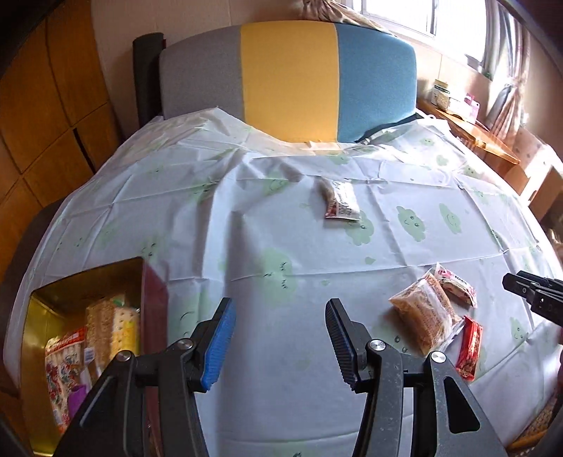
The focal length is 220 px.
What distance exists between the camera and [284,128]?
31.03 inches

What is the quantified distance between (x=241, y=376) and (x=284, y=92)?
0.883m

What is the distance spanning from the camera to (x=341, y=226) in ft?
0.893

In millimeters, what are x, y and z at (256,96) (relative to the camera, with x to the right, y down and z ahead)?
(-90, -586, 698)

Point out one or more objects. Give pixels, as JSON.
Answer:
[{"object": "tin", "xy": [46, 309]}]

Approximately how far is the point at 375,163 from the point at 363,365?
1.301 feet

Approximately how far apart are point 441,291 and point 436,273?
0.130 ft

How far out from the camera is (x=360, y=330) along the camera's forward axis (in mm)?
87

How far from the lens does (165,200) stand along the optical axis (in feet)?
1.047

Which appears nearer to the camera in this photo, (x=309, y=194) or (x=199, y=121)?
(x=309, y=194)

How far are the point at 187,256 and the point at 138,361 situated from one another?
19.5 centimetres

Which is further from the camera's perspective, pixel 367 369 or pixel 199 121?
pixel 199 121

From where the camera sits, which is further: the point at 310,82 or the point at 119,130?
the point at 119,130

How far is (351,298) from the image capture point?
0.212 meters

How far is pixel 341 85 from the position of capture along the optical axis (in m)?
0.655

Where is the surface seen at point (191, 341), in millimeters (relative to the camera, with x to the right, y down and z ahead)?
(-36, 40, 78)

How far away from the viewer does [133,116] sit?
916 mm

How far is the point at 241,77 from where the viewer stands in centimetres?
64.6
